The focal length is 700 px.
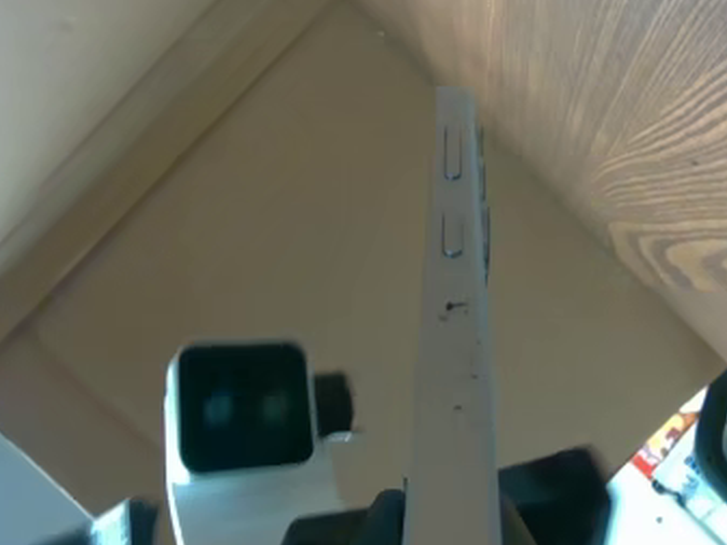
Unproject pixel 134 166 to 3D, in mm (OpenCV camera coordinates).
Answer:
(-284, -133, 919)

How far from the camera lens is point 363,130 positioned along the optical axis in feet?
2.873

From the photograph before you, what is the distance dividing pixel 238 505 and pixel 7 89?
67.6 centimetres

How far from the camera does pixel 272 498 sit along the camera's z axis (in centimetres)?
22.1

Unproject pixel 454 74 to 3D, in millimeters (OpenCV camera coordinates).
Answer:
(96, -208, 727)

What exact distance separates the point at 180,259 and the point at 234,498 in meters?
0.722

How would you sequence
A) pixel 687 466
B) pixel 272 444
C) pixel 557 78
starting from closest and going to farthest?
pixel 272 444 < pixel 557 78 < pixel 687 466

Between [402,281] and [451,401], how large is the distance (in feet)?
2.579

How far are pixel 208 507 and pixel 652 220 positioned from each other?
0.468 metres

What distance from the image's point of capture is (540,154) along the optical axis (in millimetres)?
708

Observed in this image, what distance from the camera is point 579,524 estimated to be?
0.494 ft

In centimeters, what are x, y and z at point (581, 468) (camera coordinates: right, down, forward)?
(4.9, 4.4, 15.3)

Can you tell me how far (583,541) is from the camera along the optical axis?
14.9 centimetres

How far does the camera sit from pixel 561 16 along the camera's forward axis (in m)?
0.374

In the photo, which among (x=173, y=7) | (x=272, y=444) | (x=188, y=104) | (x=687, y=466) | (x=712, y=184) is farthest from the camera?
(x=687, y=466)

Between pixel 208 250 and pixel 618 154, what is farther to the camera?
pixel 208 250

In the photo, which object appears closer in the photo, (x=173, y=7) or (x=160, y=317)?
(x=173, y=7)

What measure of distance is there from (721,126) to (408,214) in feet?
1.831

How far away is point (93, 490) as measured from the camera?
3.011ft

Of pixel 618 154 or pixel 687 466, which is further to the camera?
pixel 687 466

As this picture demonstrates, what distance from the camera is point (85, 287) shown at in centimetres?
92.7

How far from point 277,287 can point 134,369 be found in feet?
0.679

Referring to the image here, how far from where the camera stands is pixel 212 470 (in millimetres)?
219
